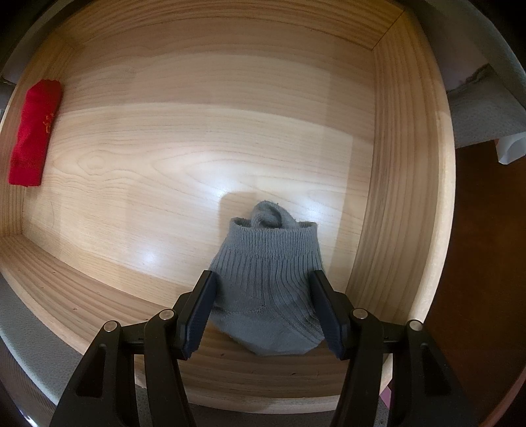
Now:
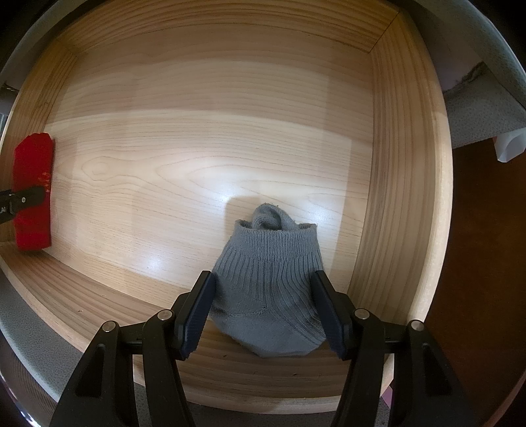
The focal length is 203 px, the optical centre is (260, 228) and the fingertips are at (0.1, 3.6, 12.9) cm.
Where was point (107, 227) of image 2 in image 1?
[102, 222]
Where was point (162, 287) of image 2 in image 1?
[158, 283]
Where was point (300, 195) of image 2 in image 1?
[299, 191]
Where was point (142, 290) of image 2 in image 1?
[137, 287]
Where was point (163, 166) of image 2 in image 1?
[160, 160]
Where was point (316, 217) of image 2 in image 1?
[315, 214]
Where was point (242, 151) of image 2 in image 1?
[241, 146]
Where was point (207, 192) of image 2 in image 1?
[205, 187]
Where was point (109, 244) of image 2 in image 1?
[104, 239]
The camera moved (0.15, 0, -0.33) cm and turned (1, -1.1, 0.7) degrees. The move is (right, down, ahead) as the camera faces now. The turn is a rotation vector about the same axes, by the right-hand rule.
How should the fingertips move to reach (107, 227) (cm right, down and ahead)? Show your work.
Same point in image 1: (102, 222)
Lens distortion: too large to triangulate
Estimated depth ≈ 16.2 cm
Right of the camera ≈ -15.5 cm
Down from the camera ≈ -0.1 cm
Offset = (right, down, depth) - fingertips = (-15.5, -0.1, 16.2) - (0.1, 3.6, 12.9) = (-15.6, -3.7, 3.3) cm
Is that point where the fingertips would close? no
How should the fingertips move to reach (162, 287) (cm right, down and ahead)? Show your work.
Same point in image 1: (158, 283)
Lens distortion: too large to triangulate
Estimated depth ≈ 16.3 cm
Right of the camera ≈ -8.9 cm
Down from the camera ≈ 5.3 cm
Offset = (right, down, depth) - fingertips = (-8.9, 5.3, 16.3) - (0.1, 3.6, 12.9) = (-9.0, 1.7, 3.4) cm
Is that point where the fingertips would close? no
